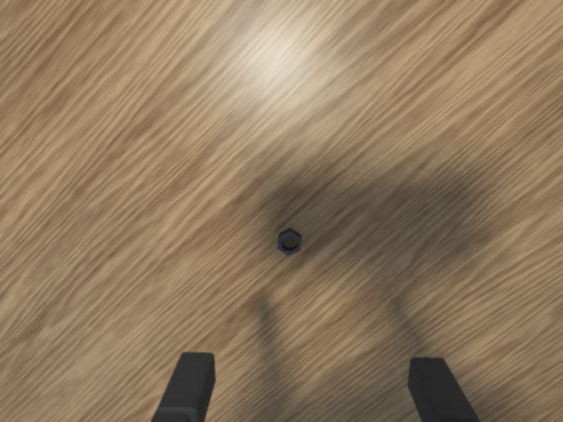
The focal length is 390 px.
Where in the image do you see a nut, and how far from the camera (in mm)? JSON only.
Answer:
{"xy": [289, 249], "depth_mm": 221}

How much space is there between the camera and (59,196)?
0.225 metres

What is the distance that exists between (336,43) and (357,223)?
0.096 metres

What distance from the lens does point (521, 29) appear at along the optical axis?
19.2 cm

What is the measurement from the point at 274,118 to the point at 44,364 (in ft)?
0.707

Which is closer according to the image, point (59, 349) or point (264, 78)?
point (264, 78)

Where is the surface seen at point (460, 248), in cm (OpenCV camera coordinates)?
(10.1, 2.1, 22.1)

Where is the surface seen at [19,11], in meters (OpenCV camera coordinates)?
(-0.134, -0.102, 0.201)

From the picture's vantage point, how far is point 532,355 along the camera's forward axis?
0.235 m

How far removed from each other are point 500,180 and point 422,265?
6.2 cm

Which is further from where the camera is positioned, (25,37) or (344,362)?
(344,362)

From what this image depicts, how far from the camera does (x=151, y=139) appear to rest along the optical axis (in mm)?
214

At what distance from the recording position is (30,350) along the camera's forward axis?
25.1 centimetres

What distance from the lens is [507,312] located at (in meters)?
0.229

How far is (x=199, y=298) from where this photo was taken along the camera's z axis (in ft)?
0.775

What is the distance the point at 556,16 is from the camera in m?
0.190

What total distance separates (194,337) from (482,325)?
174mm

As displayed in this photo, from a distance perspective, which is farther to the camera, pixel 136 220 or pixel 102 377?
pixel 102 377
